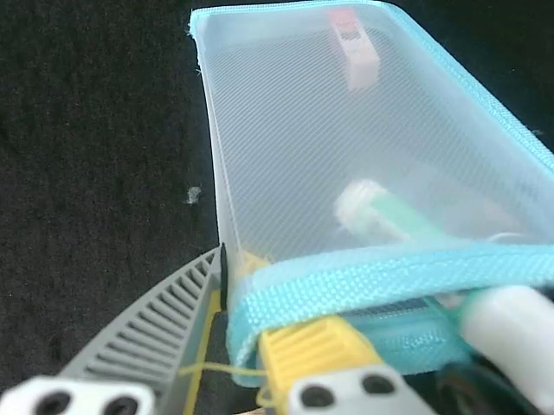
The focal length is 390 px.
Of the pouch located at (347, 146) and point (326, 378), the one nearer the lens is point (326, 378).
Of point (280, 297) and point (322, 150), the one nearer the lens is point (280, 297).
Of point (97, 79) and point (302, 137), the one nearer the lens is point (302, 137).
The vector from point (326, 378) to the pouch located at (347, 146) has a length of 197 mm.
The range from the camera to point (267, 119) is 272 mm.
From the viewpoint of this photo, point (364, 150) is 254 mm away.
